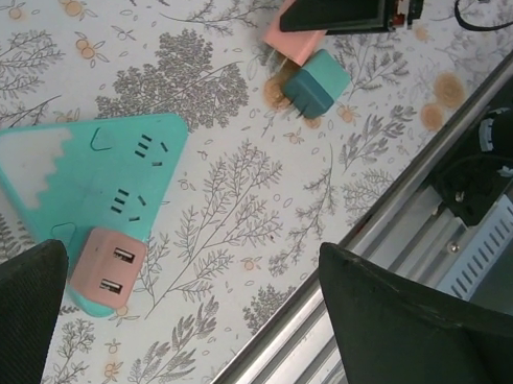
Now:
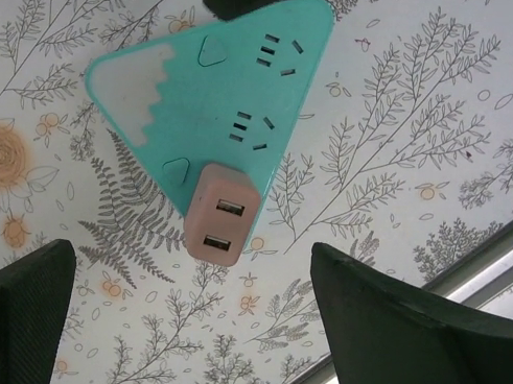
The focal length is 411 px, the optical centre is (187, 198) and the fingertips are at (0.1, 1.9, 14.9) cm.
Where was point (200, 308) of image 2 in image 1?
[63, 381]
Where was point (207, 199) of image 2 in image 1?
[105, 247]
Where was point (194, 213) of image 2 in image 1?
[90, 261]
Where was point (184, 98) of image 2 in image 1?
[76, 172]
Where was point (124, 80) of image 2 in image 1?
[25, 151]
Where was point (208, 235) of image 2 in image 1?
[104, 279]
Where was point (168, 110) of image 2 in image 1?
[62, 180]
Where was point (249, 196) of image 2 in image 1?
[138, 247]
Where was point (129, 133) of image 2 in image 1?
[24, 196]
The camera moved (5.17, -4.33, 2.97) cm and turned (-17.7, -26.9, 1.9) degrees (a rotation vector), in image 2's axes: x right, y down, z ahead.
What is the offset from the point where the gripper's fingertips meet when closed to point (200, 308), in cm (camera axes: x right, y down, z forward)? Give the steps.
Same point in image 1: (63, 381)
Lens distortion: small
Corrected for the turn = (63, 381) rotated by (17.7, 26.9, -1.9) degrees = (267, 240)
Disparity in y = 240 - 308 = -68 px
Pixels from centre = 240 - 198 = 42 px
Depth = (focal length * move down - pixels from centre * move ahead) / disparity = (411 * (-4.33) - 42 * 2.97) / (-68) = (-1779.63 - 124.74) / (-68) = -1904.37 / (-68) = 28.0 cm
Right of the camera = (x - centre x) * depth / focal length = (200 - 187) * 28.0 / 411 = 0.9 cm
Down from the camera = (y - centre y) * depth / focal length = (308 - 198) * 28.0 / 411 = 7.5 cm
From the fingertips = (right, down, depth) - fingertips = (0.9, 7.5, 28.0) - (0.1, 1.9, 14.9) = (0.8, 5.6, 13.1) cm
Between the fingers? no
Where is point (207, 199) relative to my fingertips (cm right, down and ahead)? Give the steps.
Same point in image 1: (105, 247)
Lens distortion: small
Corrected for the turn = (105, 247) rotated by (17.7, 26.9, -1.9) degrees = (303, 116)
Disparity in x = 303 - 207 = 96 px
Pixels from centre = 303 - 187 = 116 px
Depth = (focal length * move right - pixels from centre * move ahead) / disparity = (411 * 5.17 - 116 * 2.97) / 96 = (2124.87 - 344.52) / 96 = 1780.35 / 96 = 18.5 cm
Right of the camera = (x - centre x) * depth / focal length = (207 - 187) * 18.5 / 411 = 0.9 cm
Down from the camera = (y - centre y) * depth / focal length = (199 - 198) * 18.5 / 411 = 0.0 cm
From the fingertips = (right, down, depth) - fingertips = (0.9, 0.0, 18.5) - (0.1, 1.9, 14.9) = (0.8, -1.9, 3.6) cm
Between the fingers? no
